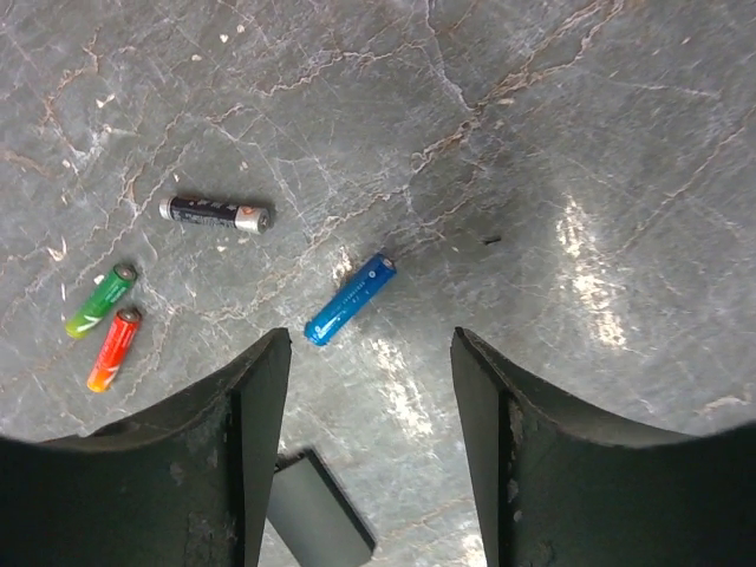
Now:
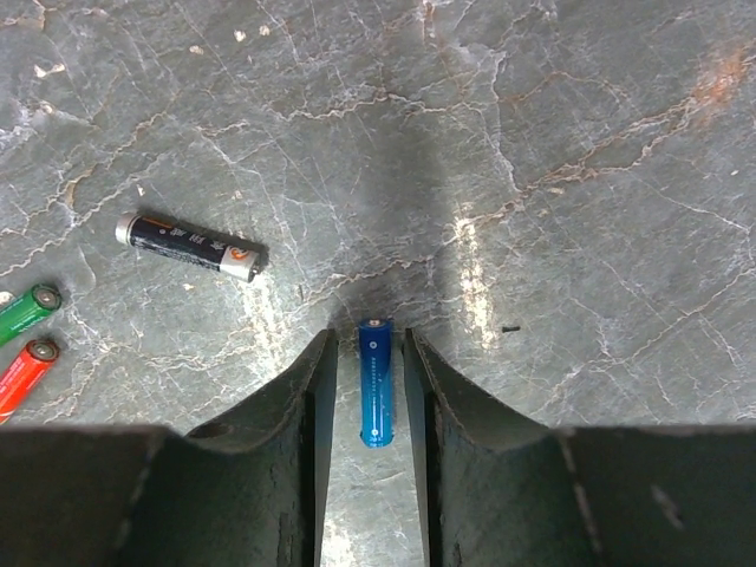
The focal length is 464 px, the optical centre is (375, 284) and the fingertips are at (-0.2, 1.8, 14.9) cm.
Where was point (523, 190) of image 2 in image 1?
[475, 108]
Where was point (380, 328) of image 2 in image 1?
[375, 260]
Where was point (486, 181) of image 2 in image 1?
[439, 107]
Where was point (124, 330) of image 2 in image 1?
[182, 292]
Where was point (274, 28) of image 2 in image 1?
[247, 25]
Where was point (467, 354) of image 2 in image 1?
[457, 271]
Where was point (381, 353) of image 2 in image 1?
[381, 279]
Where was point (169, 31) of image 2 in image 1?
[176, 48]
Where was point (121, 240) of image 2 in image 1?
[165, 217]
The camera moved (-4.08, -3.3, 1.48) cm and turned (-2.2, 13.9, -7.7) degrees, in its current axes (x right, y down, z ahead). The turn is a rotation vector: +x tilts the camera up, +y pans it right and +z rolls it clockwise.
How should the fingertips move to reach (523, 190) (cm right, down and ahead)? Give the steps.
Match in image 1: (475, 108)
Lens distortion: small
With the camera's turn undone = (475, 108) rotated by (2.2, -13.9, 7.7) degrees = (385, 100)
Parallax in x = 385 − 523 = -138 px
Pixels from centre = 385 − 375 = 10 px
Depth = (focal length × move right − pixels from centre × move ahead) ÷ parallax = (464 × (-4.08) − 10 × 1.48) ÷ (-138) = (-1893.12 − 14.8) ÷ (-138) = -1907.92 ÷ (-138) = 13.8 cm
Right of the camera = (x − centre x) × depth ÷ focal length = (523 − 375) × 13.8 ÷ 464 = 4.4 cm
Down from the camera = (y − centre y) × depth ÷ focal length = (190 − 284) × 13.8 ÷ 464 = -2.8 cm
Offset = (right, down, depth) − fingertips = (4.4, -2.8, 13.8) − (-0.2, 1.8, 14.9) = (4.6, -4.6, -1.1) cm
Would closing now pinch that exact spot? no
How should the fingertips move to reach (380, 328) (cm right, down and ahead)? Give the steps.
Match in image 1: (375, 260)
Lens distortion: small
With the camera's turn undone = (375, 260) rotated by (2.2, -13.9, 7.7) degrees = (265, 234)
Parallax in x = 265 − 380 = -115 px
Pixels from centre = 265 − 375 = -110 px
Depth = (focal length × move right − pixels from centre × move ahead) ÷ parallax = (464 × (-4.08) − (-110) × 1.48) ÷ (-115) = (-1893.12 − (-162.8)) ÷ (-115) = -1730.32 ÷ (-115) = 15.0 cm
Right of the camera = (x − centre x) × depth ÷ focal length = (380 − 375) × 15.0 ÷ 464 = 0.2 cm
Down from the camera = (y − centre y) × depth ÷ focal length = (328 − 284) × 15.0 ÷ 464 = 1.4 cm
Offset = (right, down, depth) − fingertips = (0.2, 1.4, 15.0) − (-0.2, 1.8, 14.9) = (0.4, -0.4, 0.1) cm
Would closing now pinch that exact spot? yes
